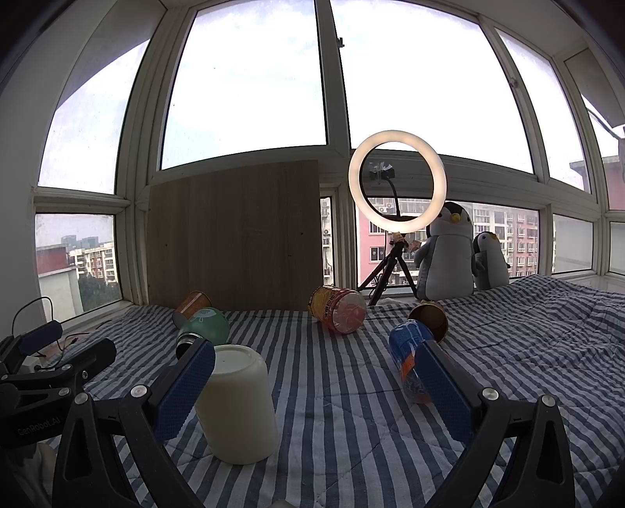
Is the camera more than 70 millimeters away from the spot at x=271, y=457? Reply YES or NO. YES
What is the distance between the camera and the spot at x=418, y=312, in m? The spot at x=418, y=312 sits about 0.369 meters away.
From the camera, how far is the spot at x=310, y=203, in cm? Around 59.8 centimeters.
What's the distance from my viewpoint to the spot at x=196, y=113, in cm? It's 62.9 centimeters away.
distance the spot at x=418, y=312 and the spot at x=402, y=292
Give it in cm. Estimated: 31.5 centimeters.
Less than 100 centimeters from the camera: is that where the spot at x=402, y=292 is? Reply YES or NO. YES
